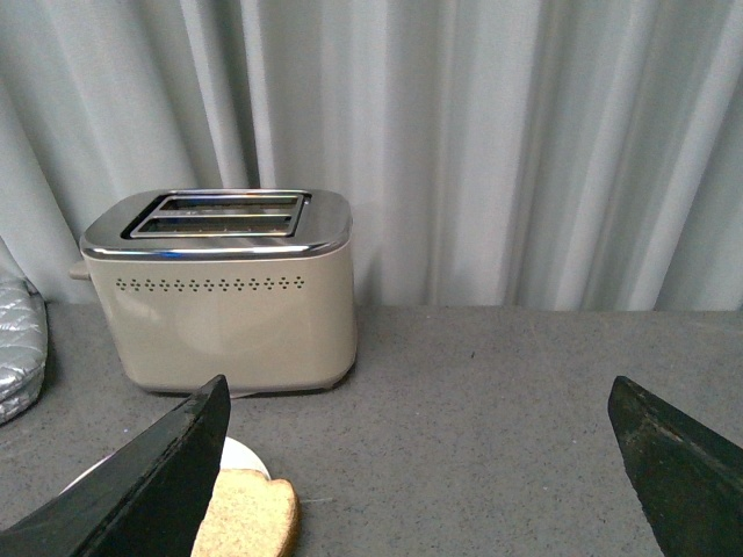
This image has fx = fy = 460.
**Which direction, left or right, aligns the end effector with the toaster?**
left

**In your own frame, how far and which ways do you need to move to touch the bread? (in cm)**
9.9 to the left; 25.5 down; 13.3 forward

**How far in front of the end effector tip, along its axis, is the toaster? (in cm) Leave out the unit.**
27.8

